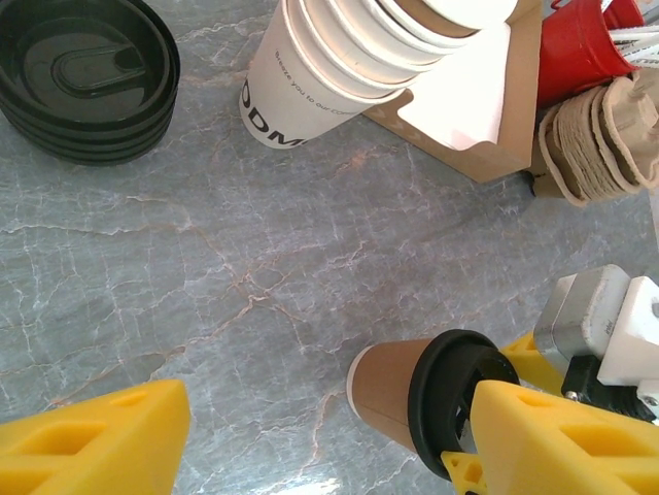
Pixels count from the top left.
remaining stroke from the jaw tips to the round black plastic lid at column 88, row 66 (inches) ... 6
sideways offset of the round black plastic lid at column 88, row 66 from fingertips (inches) ... 5 to the left
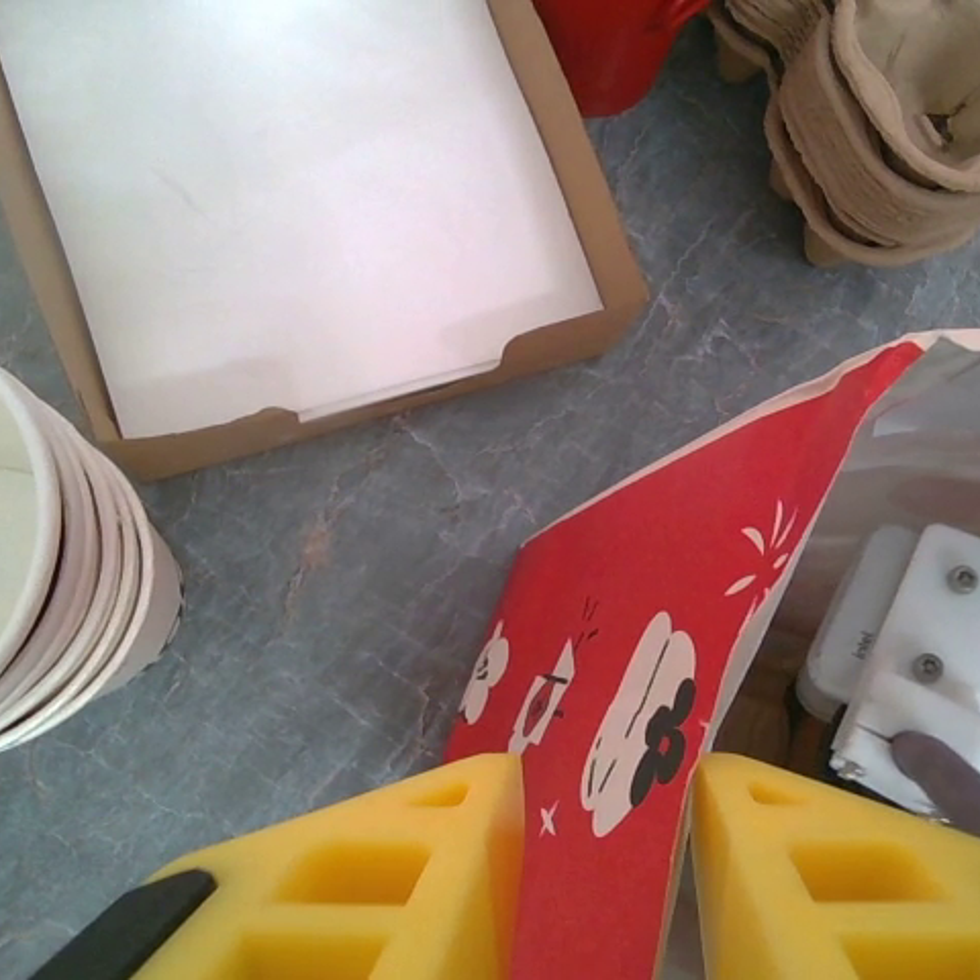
remaining stroke from the jaw tips to the box at column 554, row 346 (inches) ... 10
sideways offset of the box at column 554, row 346 from fingertips (inches) ... 1 to the left
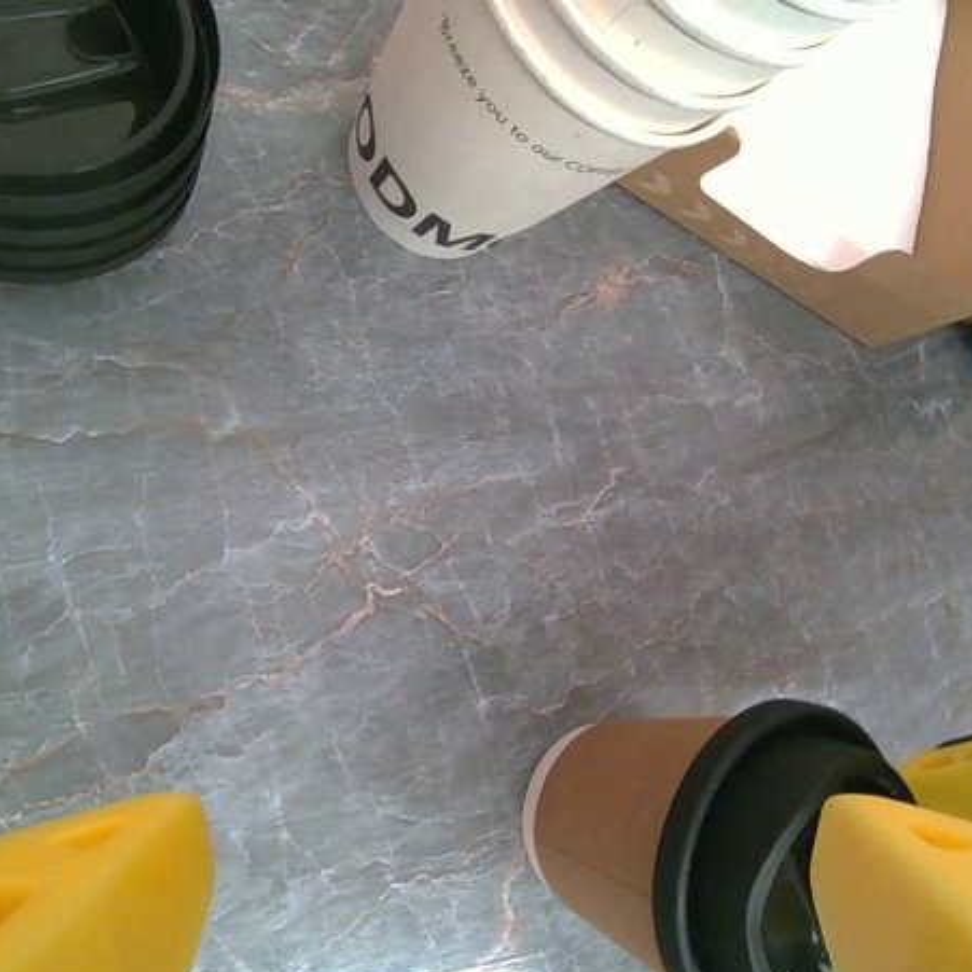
sideways offset of the round black plastic lid at column 738, row 932 from fingertips (inches) ... 2 to the right
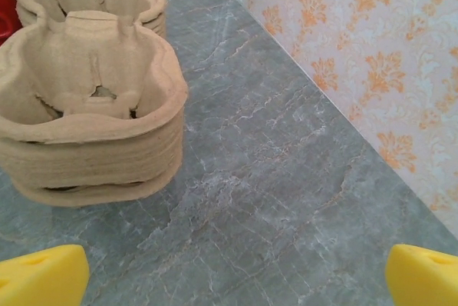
sideways offset of the brown pulp cup carrier at column 87, row 90 from fingertips (inches) ... 4 to the left
